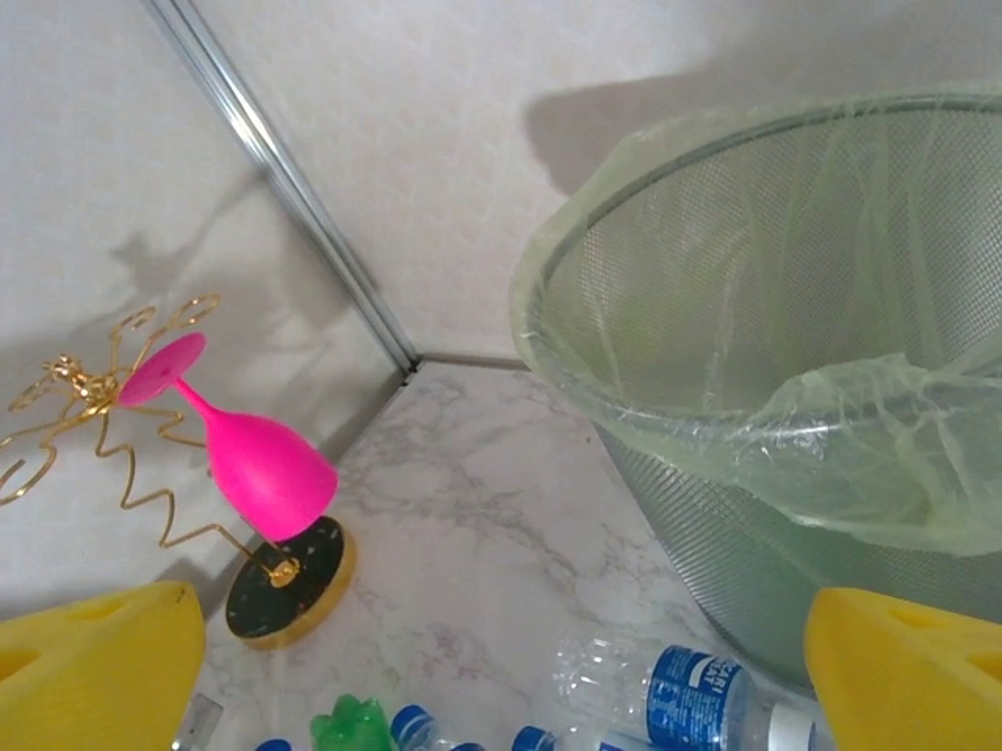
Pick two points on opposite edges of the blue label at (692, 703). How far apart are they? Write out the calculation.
Real size ≈ 4.4 cm
Edges: (649, 690), (723, 712)
Size in the image = √((723 − 649)² + (712 − 690)²) = 77 px
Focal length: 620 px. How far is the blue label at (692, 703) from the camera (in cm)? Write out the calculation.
Depth = focal length × real size / size in the image = 620 × 4.4 / 77 = 35.4 cm
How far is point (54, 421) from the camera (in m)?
0.627
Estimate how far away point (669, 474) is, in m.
0.272
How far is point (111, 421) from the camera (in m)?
0.667
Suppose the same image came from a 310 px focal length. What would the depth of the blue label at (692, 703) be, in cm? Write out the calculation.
Depth = focal length × real size / size in the image = 310 × 4.4 / 77 = 17.7 cm
